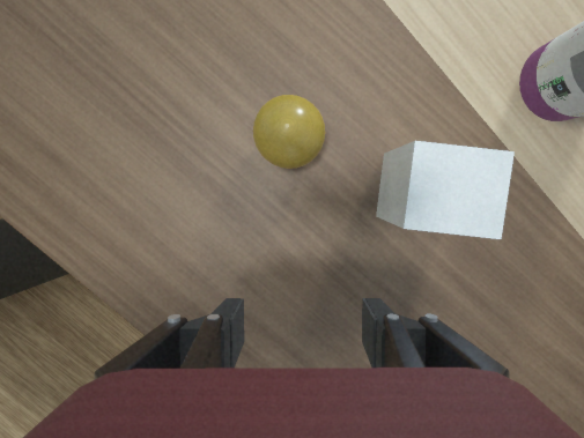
Question: What distance separates the ball near (x=288, y=131) from the camera? Tell me briefly.
Answer: Somewhere near 159 mm.

Question: Tell me the distance from the viewpoint to the block near (x=445, y=188). Tell me briefly.
Answer: Maybe 143 mm.

Question: What's the z-distance of point (x=120, y=6) from the camera? Tell me briefly.
Answer: 197 mm from the camera.

